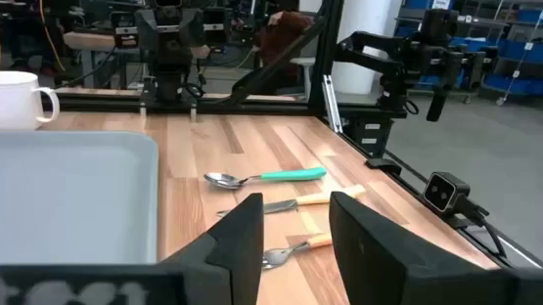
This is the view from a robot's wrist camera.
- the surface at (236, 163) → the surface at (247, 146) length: 0.08 meters.
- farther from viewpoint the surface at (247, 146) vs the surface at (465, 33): The surface at (465, 33).
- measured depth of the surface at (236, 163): 0.52 meters.
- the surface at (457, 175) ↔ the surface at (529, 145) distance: 1.78 meters.
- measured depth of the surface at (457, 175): 2.68 meters.
